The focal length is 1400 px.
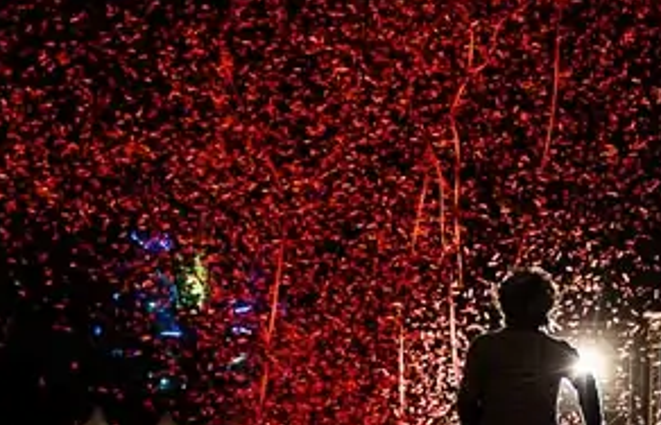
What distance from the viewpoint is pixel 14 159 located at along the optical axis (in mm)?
15040

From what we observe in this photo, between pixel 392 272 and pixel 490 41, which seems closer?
pixel 490 41

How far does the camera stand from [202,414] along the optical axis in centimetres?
3391

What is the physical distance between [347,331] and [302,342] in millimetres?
845

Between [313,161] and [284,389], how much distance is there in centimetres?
531

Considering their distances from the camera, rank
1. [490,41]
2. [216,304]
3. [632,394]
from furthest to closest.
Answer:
[632,394]
[216,304]
[490,41]

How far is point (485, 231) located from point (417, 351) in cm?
308

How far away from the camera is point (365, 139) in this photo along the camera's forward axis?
45.6 feet

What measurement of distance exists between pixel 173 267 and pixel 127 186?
7.35 feet

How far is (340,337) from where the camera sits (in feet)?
56.2

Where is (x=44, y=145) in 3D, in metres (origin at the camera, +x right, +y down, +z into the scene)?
(-2.95, -0.68, 14.91)

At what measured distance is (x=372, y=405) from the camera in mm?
18680

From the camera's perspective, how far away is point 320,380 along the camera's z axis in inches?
717

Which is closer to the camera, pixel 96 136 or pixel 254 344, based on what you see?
pixel 96 136

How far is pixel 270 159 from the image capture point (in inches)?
571

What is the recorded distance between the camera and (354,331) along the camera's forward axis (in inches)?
662

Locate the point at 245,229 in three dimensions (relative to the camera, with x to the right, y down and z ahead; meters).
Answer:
(-0.93, 0.19, 15.67)

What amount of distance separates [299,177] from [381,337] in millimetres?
2747

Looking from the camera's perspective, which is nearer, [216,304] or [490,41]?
[490,41]

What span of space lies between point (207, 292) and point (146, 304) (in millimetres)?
12644

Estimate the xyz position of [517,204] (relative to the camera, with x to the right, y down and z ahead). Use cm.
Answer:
(175, -8, 1308)

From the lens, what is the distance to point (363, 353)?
17.0m

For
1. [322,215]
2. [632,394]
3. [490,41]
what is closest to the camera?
[490,41]
